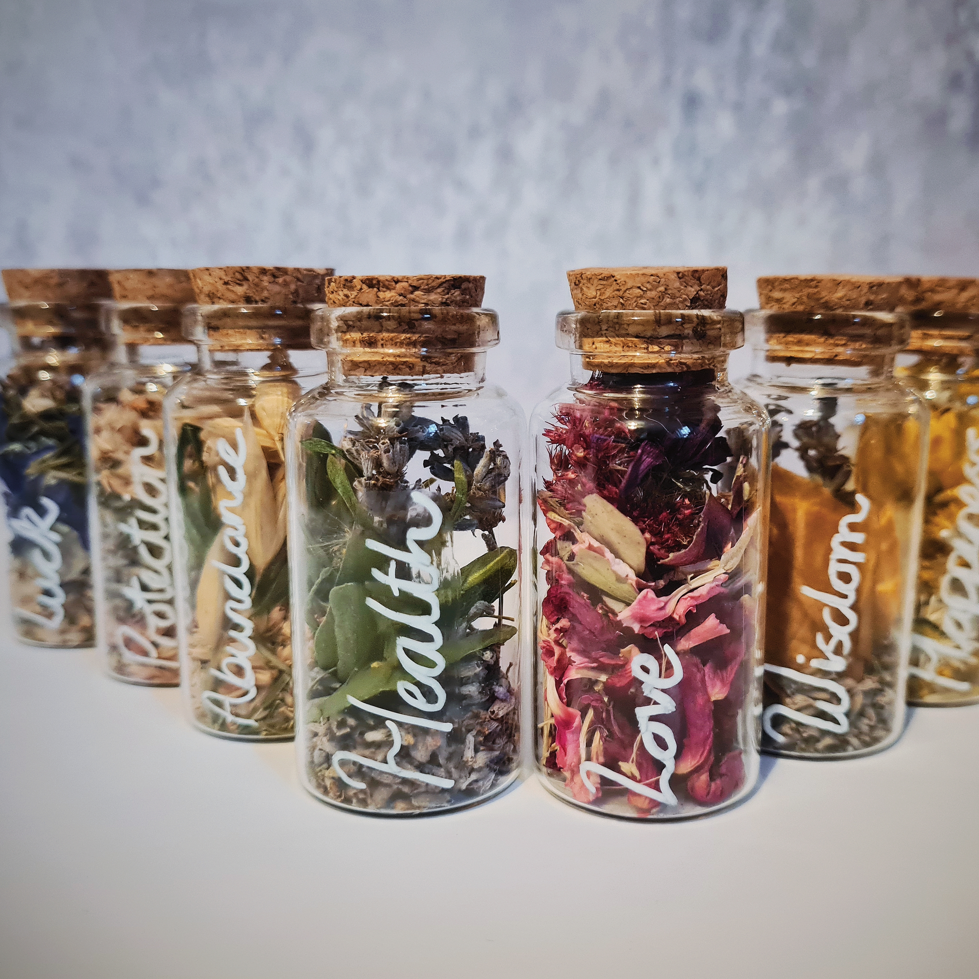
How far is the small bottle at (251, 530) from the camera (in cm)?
13.9
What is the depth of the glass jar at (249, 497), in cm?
13.9
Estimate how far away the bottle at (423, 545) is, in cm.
12.0
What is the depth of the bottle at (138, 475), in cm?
15.8
